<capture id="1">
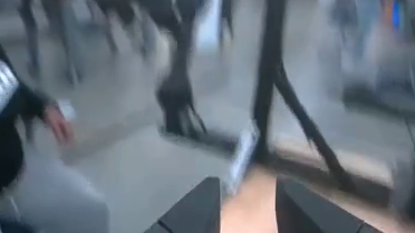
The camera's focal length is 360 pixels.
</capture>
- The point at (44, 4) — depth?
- 117.2 inches or so.
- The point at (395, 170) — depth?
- About 30.4 inches.
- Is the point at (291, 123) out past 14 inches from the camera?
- yes
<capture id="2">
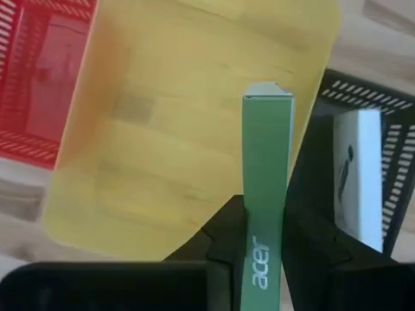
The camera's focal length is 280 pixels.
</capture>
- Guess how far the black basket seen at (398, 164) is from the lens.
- It's roughly 9.8 inches from the lens.
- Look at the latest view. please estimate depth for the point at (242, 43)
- About 11.3 inches.
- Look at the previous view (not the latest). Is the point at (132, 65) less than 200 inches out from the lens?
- yes
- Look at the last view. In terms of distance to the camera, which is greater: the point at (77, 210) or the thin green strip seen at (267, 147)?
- My answer is the point at (77, 210).
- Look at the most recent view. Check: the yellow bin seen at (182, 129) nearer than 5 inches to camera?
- no
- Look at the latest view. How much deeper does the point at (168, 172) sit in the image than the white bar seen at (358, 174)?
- My estimate is 3.3 inches.
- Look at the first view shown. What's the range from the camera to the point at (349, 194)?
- I'd estimate 29.5 inches.
